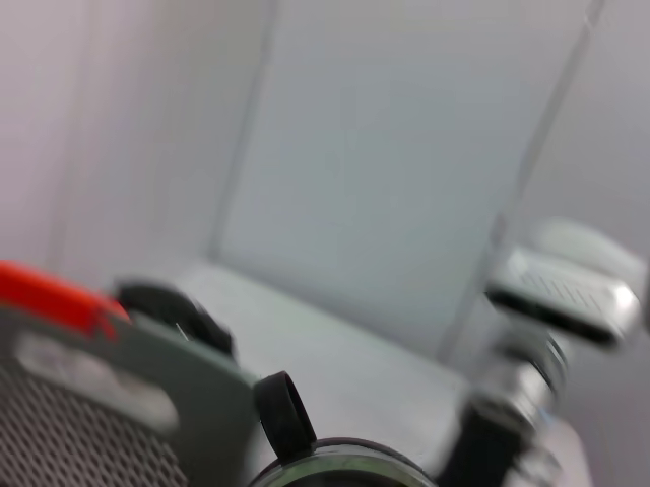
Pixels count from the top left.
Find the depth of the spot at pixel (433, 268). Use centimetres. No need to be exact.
91

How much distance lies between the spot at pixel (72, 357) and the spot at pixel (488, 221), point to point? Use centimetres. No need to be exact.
62

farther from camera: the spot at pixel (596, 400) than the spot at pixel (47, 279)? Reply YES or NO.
YES

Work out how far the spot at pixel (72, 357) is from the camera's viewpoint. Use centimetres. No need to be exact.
41

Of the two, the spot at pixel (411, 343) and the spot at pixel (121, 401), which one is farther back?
spot at pixel (411, 343)

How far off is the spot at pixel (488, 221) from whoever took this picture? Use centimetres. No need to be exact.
87

